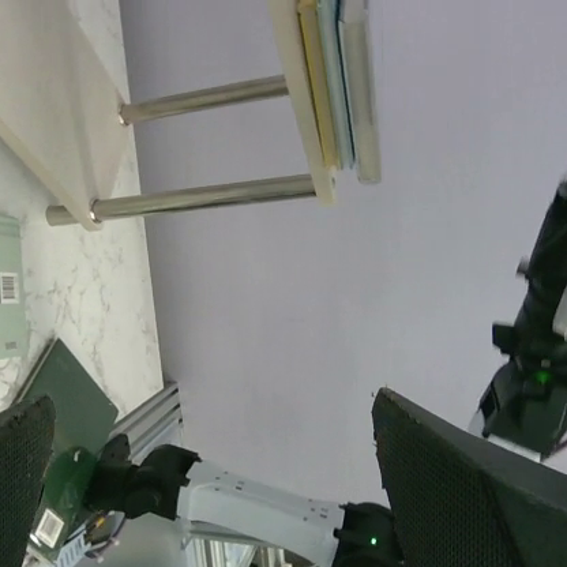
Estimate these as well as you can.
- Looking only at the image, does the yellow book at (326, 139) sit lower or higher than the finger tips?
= higher
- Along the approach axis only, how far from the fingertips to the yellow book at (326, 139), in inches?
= 13.5
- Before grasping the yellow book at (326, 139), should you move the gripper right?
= yep
